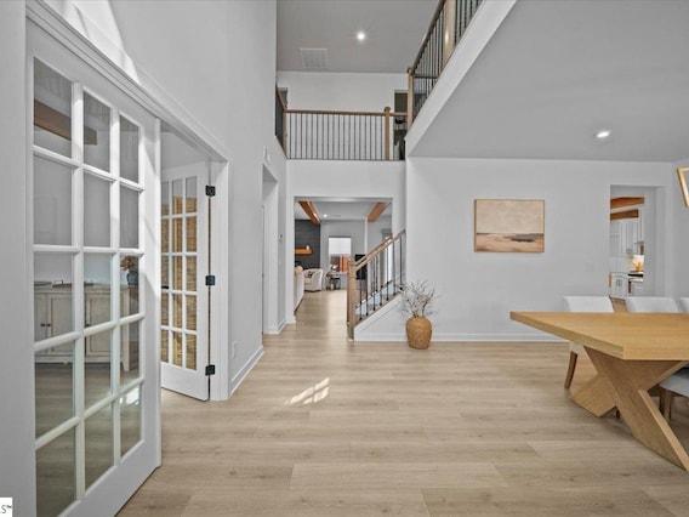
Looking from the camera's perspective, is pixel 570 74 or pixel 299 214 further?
pixel 299 214

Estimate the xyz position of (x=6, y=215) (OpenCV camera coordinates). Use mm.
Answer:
(-951, -121, 1006)

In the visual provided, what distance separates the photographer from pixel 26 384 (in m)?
1.11

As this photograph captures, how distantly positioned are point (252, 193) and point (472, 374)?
294 cm

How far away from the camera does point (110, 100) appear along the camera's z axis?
1.60m

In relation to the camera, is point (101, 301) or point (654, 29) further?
point (654, 29)

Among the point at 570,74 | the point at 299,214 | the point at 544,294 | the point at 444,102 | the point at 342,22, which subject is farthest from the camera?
the point at 299,214

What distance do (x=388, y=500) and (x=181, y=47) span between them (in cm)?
277

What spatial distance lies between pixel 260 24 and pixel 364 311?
4.11m

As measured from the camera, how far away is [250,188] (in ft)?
12.2

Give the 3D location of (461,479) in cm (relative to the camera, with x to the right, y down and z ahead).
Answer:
(63, 119, 195)

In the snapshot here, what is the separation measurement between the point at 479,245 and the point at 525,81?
265cm

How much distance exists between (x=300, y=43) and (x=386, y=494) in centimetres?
736

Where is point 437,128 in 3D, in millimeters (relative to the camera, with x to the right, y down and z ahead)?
(1024, -1440, 3991)

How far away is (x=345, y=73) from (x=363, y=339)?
5944mm

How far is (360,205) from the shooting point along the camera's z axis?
9.71 meters

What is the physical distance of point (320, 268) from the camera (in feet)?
44.7

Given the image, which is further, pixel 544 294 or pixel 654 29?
pixel 544 294

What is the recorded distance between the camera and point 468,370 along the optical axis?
3789 millimetres

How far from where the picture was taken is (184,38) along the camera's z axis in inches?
87.0

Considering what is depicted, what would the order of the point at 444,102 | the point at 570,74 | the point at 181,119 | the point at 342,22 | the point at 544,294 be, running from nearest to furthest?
the point at 181,119 → the point at 570,74 → the point at 444,102 → the point at 544,294 → the point at 342,22

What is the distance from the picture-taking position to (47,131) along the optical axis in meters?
1.30

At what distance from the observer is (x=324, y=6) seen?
5.87 metres
